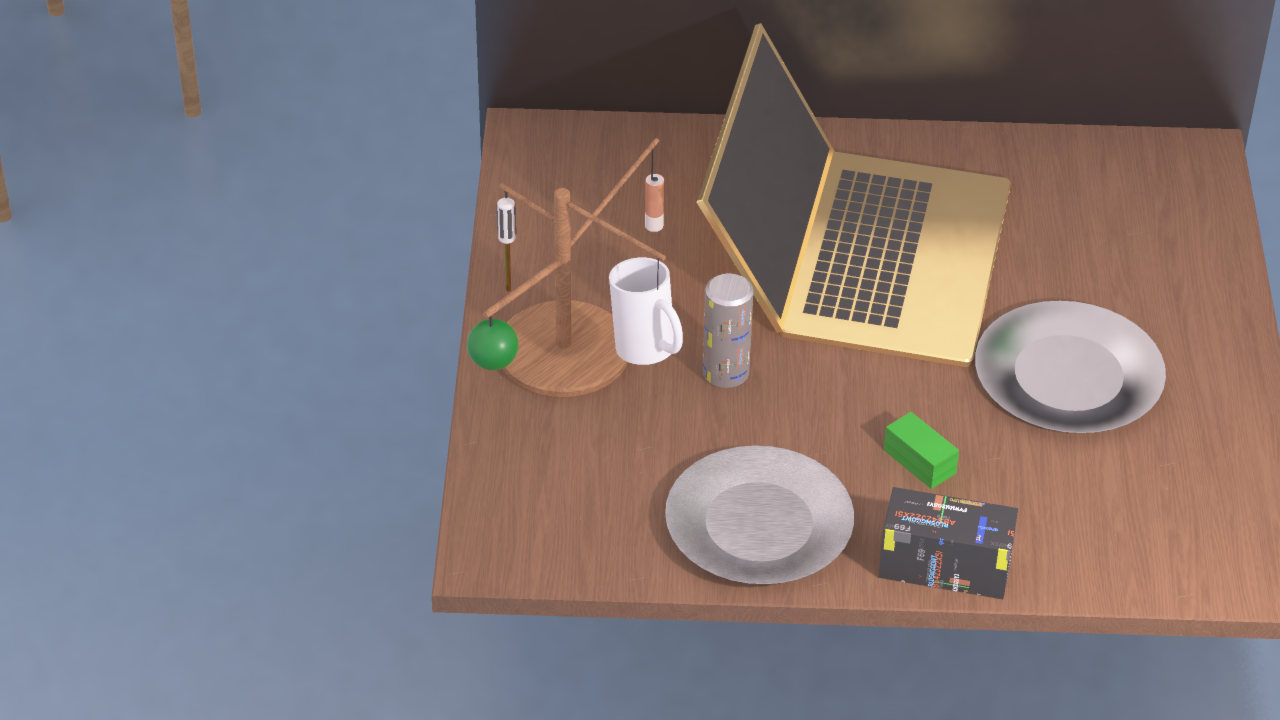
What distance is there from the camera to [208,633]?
12.872ft

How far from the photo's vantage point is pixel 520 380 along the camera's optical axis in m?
3.226

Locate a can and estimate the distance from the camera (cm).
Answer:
[727, 330], 316.9 cm

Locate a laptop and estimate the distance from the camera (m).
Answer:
[848,228], 3.416 m

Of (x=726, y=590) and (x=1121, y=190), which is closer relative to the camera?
(x=726, y=590)

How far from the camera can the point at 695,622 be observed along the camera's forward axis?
3.946m

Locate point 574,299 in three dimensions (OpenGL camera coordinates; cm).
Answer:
(-7.7, 7.1, -334.1)

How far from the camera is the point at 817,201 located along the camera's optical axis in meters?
3.447

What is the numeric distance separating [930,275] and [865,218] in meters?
0.122

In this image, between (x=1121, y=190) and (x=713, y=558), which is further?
(x=1121, y=190)

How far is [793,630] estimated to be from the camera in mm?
3937

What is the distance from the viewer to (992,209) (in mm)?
3445

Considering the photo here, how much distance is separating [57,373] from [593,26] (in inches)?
47.70

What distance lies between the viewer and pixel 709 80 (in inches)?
139.89

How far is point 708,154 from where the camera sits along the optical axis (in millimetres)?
3533

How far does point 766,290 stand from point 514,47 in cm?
49.8

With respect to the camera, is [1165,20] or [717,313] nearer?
[717,313]

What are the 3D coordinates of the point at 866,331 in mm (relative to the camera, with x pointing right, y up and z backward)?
(261, 33, -3289)

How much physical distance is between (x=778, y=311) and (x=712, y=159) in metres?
0.195
